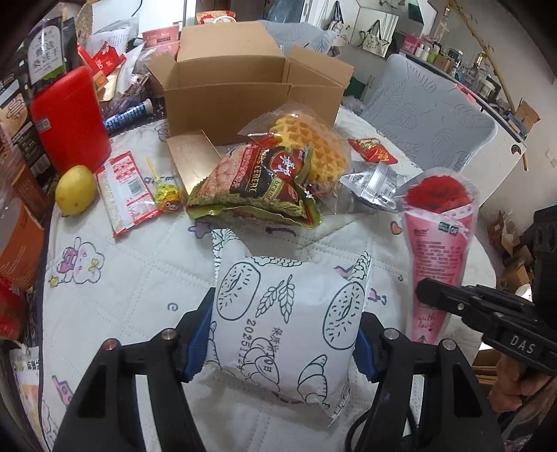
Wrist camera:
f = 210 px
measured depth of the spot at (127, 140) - 245 millimeters.
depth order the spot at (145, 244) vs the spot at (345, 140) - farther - The spot at (345, 140).
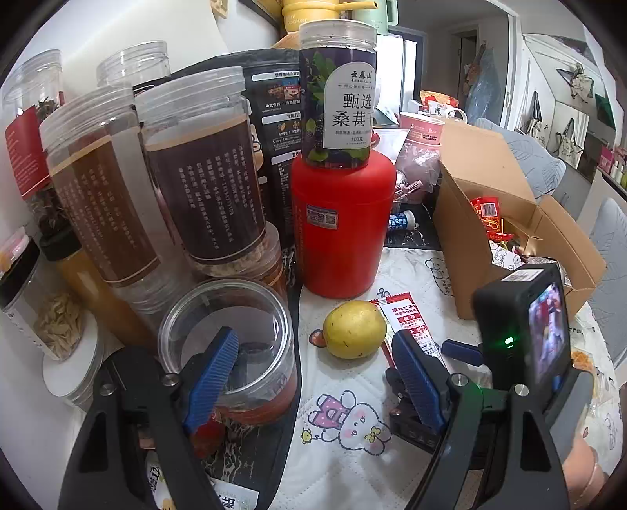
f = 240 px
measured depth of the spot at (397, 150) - 349 millimeters.
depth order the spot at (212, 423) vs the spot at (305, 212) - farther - The spot at (305, 212).
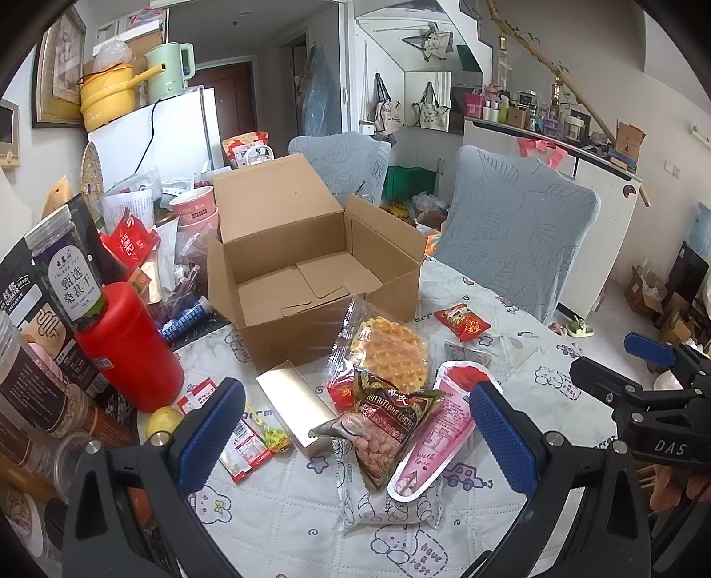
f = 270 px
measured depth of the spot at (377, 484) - 178 millimeters.
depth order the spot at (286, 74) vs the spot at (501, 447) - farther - The spot at (286, 74).
